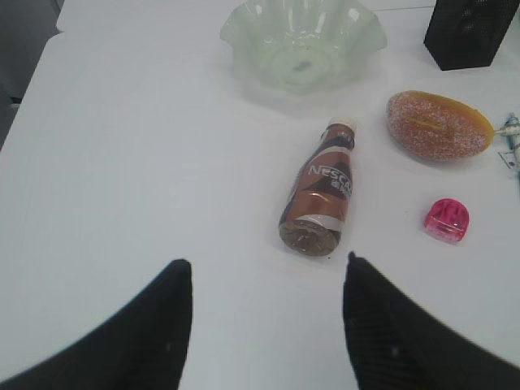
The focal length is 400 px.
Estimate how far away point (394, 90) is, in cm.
53.9
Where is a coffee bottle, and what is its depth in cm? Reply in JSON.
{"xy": [313, 217], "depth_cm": 34.8}
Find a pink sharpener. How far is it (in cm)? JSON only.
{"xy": [447, 223], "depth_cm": 39.0}
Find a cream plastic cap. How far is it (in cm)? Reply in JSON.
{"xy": [349, 122], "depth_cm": 44.6}
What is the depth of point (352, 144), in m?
0.431
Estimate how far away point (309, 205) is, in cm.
35.7
